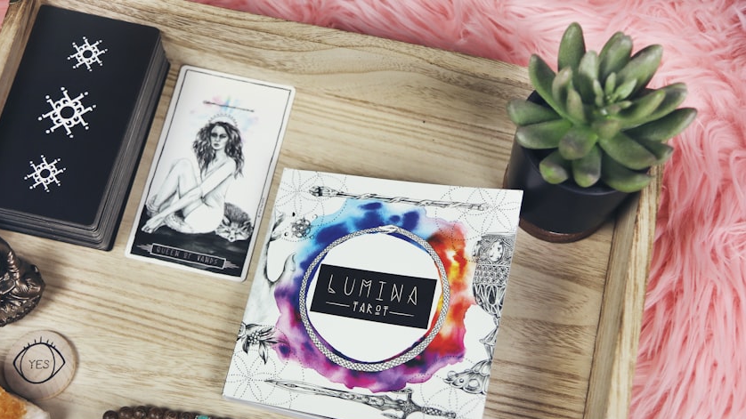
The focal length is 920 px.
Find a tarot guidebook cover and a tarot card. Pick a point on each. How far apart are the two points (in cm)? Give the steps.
Tarot guidebook cover: at (378, 305), depth ≈ 50.1 cm
Tarot card: at (73, 128), depth ≈ 53.7 cm
Difference across the image ≈ 20.3 cm
Depth difference = 53.7 - 50.1 = 3.6 cm
Total distance = √(difference across the image² + depth difference²) = √(20.3² + 3.6²) = 20.6 cm
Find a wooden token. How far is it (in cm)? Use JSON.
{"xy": [40, 365], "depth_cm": 53.0}
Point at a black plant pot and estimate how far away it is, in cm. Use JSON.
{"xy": [556, 198], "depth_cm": 48.6}
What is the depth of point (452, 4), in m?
0.597
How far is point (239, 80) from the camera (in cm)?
57.4
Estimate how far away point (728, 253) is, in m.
0.557
